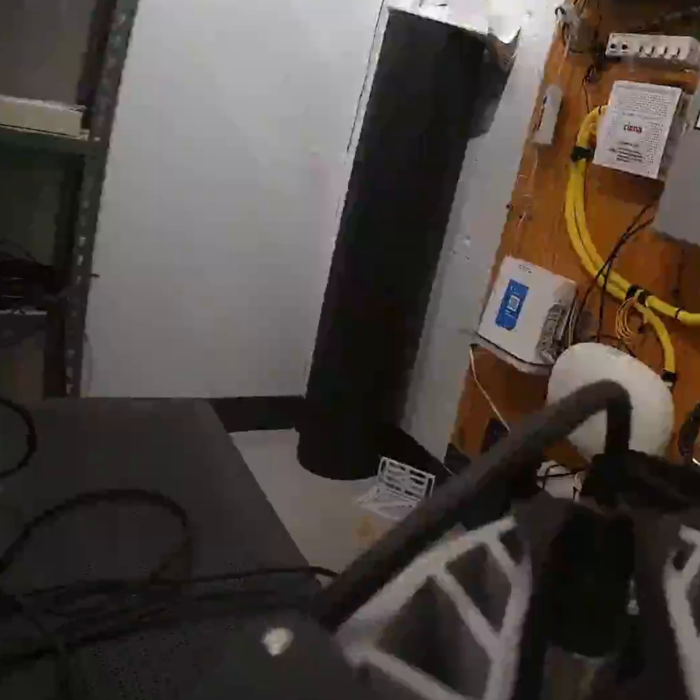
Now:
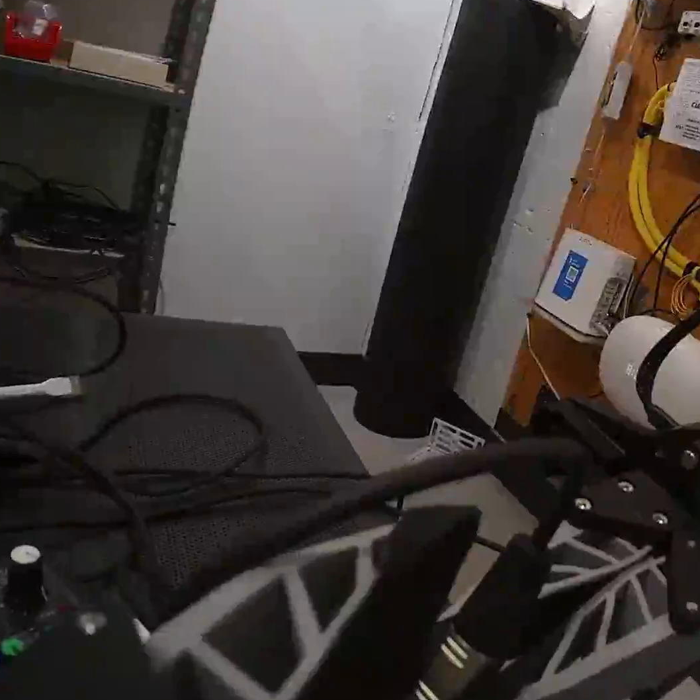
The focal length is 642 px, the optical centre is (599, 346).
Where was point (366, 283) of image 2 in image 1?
[302, 322]
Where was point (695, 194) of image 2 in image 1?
[632, 216]
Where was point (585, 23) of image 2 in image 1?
[511, 47]
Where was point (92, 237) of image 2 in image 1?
[12, 296]
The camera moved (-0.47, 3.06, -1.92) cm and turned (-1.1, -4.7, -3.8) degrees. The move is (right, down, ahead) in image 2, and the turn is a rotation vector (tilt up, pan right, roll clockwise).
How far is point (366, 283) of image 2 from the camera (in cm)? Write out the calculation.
Match in image 1: (302, 322)
Lens distortion: small
Without the rotation = (302, 322) rotated by (1.1, 4.7, 3.8) degrees = (366, 293)
Disparity in y = 293 - 283 = 10 px
Pixels from centre = 293 - 346 = -53 px
Depth = (focal length * move down - pixels from centre * move ahead) / disparity = (642 * 3.06 - (-53) * (-1.92)) / 10 = (1964.52 - 101.76) / 10 = 1862.76 / 10 = 186.3 cm
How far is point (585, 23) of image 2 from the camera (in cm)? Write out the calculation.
Match in image 1: (511, 47)
Lens distortion: too large to triangulate
Depth by eye: about 155.5 cm
